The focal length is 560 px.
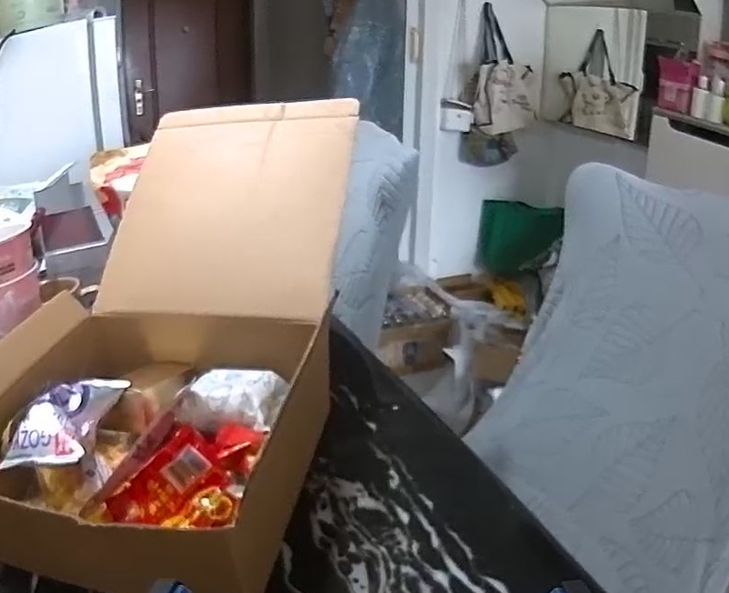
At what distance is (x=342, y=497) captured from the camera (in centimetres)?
39.3

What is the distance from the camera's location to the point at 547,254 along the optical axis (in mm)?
2032

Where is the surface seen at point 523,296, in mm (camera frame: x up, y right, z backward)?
(17, 630, -2190)

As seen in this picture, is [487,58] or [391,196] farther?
[487,58]

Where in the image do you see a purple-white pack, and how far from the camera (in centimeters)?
(55, 427), 32.1 centimeters

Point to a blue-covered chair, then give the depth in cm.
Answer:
(701, 359), 55.4 cm

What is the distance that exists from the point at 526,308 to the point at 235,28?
9.390 feet

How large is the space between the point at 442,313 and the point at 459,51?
1012 millimetres

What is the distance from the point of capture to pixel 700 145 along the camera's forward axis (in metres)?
1.37

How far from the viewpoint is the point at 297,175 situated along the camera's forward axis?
1.721ft

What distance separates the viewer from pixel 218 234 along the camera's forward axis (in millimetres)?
508

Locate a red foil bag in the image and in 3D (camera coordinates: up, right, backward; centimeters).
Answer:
(174, 473), at (-11.2, -12.7, -34.1)

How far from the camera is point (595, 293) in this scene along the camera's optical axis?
2.237 feet

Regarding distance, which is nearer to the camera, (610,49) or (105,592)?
(105,592)

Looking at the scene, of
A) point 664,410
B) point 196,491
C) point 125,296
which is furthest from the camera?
point 664,410

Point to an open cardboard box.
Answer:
[283, 450]

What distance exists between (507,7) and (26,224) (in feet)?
6.71

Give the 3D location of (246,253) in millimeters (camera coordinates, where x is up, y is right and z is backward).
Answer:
(41, -104, -495)

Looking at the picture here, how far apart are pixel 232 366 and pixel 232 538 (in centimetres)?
24.7

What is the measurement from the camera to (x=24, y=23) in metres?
0.85

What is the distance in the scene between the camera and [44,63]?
2.921ft
